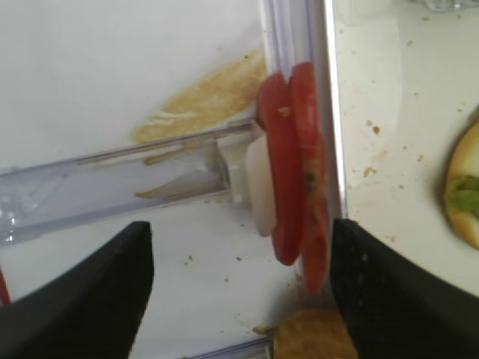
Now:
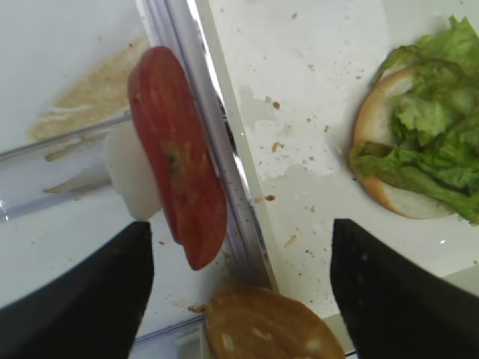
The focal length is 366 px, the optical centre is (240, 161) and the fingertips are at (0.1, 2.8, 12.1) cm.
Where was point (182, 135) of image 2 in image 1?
[321, 154]
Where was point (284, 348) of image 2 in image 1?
out of view
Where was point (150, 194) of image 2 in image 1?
[270, 209]
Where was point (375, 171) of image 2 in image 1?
[473, 207]
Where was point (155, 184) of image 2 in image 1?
[275, 200]
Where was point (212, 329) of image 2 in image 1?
[282, 353]
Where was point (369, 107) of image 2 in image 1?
[470, 140]
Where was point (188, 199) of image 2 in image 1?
[316, 219]
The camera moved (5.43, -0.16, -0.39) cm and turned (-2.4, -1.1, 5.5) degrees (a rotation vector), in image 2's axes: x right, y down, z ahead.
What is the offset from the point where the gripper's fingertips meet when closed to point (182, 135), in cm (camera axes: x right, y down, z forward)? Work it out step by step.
In image 1: (321, 154)
Lens distortion: small
With the camera's turn undone = (321, 154) rotated by (2.4, 1.1, -5.5) degrees = (327, 130)
Parallax in x = 327 - 182 = 145 px
Pixels from centre = 327 - 240 = 87 px
Depth = (focal length * move right - pixels from centre * move ahead) / parallax = (366 * 5.43 - 87 * (-0.39)) / 145 = (1987.38 - (-33.93)) / 145 = 2021.31 / 145 = 13.9 cm
Right of the camera = (x - centre x) * depth / focal length = (182 - 240) * 13.9 / 366 = -2.2 cm
Down from the camera = (y - centre y) * depth / focal length = (135 - 161) * 13.9 / 366 = -1.0 cm
Offset = (right, down, depth) - fingertips = (-2.2, -1.0, 13.9) - (0.1, 2.8, 12.1) = (-2.3, -3.8, 1.8) cm
Would closing now pinch that exact spot? no
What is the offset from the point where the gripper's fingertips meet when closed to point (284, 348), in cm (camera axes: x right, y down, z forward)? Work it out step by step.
In image 1: out of view, so can't triangulate
Depth by eye ≈ 18.4 cm
Right of the camera = (x - centre x) * depth / focal length = (284 - 240) * 18.4 / 366 = 2.2 cm
Down from the camera = (y - centre y) * depth / focal length = (348 - 161) * 18.4 / 366 = 9.4 cm
Offset = (right, down, depth) - fingertips = (2.2, 9.4, 18.4) - (0.1, 2.8, 12.1) = (2.1, 6.6, 6.3) cm
Would closing now pinch that exact spot? no
